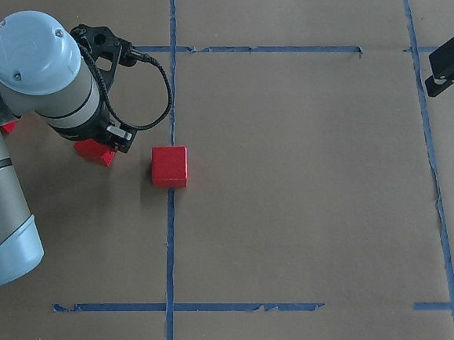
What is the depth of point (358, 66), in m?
0.892
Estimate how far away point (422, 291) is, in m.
0.766
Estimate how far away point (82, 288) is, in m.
0.764
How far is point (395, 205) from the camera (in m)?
0.811
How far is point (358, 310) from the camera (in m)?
0.759
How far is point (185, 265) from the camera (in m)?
0.774
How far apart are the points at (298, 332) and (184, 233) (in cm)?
20.5
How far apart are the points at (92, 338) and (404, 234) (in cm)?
46.4
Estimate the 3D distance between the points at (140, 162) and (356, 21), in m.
0.434
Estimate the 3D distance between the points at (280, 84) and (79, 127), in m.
0.372
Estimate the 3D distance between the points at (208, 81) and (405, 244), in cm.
38.0
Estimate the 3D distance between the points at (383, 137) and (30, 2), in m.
0.619
